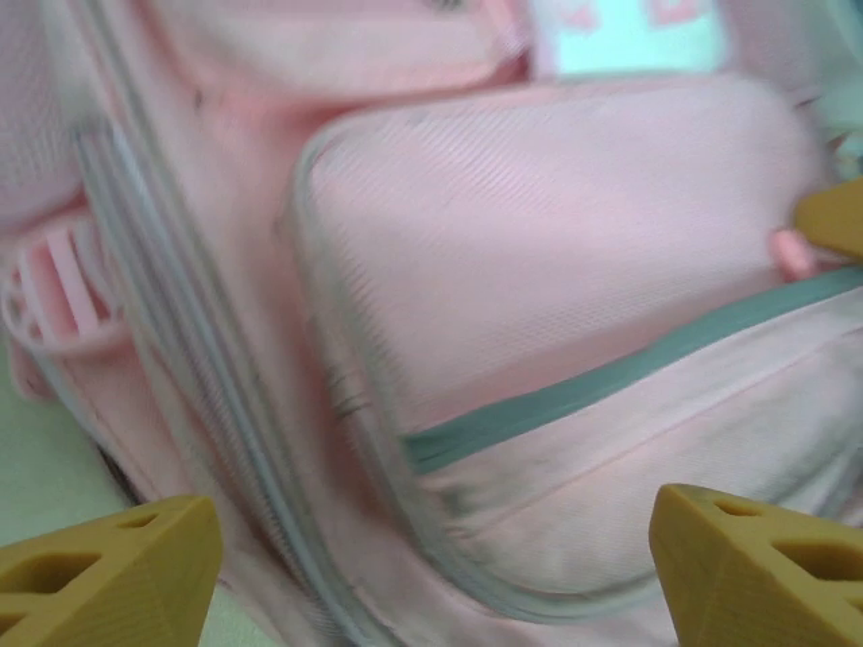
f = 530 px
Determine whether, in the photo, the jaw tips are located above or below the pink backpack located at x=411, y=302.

below

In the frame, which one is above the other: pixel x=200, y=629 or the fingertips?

the fingertips

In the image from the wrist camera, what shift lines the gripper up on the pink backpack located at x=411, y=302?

0.01 metres left, 0.02 metres up

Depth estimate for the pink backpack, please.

~0.13 metres

